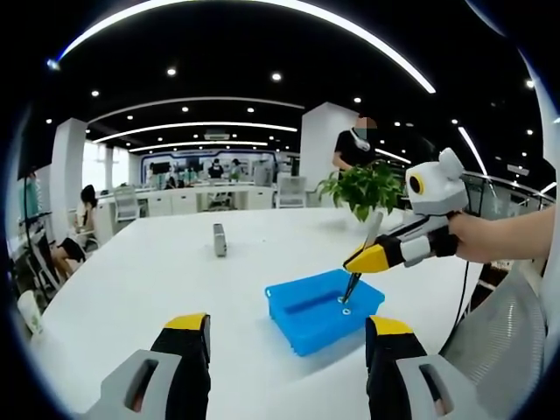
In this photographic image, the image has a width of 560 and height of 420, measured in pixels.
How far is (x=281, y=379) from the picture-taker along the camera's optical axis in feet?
0.56

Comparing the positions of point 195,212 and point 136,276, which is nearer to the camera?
point 136,276

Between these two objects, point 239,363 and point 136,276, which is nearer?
point 239,363

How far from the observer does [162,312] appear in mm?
247

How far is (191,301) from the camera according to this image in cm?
29.6

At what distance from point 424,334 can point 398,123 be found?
4.63 meters

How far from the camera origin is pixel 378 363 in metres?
0.06

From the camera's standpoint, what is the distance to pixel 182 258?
45.6 centimetres

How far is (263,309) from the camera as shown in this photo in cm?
30.6

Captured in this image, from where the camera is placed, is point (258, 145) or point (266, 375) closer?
point (266, 375)

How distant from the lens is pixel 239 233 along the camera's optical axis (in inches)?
27.65

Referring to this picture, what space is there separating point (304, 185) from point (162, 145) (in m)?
5.19

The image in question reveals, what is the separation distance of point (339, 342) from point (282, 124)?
18.207ft

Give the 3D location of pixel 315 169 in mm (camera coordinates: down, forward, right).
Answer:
(-1115, 3383, 470)

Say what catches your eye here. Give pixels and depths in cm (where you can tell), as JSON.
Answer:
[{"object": "container", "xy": [307, 318], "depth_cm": 28.3}, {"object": "tweezers", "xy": [352, 283]}, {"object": "potted plant", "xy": [367, 188], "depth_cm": 68.3}, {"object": "washer", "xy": [346, 310], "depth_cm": 30.0}]

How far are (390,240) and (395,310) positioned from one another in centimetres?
20.8

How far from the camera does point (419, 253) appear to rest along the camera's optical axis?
0.16 meters

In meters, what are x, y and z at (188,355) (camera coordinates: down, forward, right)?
(0.055, 0.056, -0.044)
